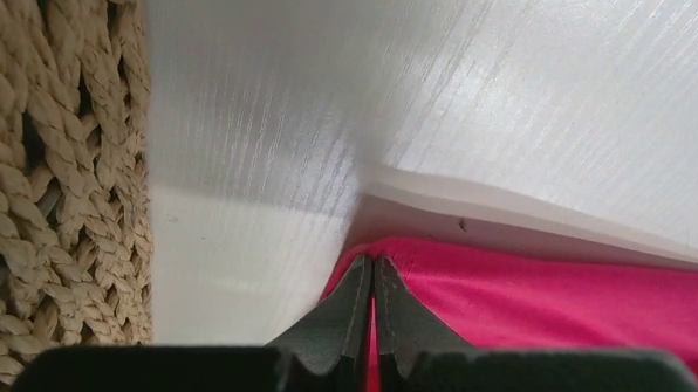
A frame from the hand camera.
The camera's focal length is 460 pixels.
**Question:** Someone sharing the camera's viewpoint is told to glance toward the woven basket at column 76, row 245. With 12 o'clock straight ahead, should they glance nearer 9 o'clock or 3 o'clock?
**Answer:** 9 o'clock

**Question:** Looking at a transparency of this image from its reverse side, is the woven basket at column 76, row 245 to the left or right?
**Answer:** Right

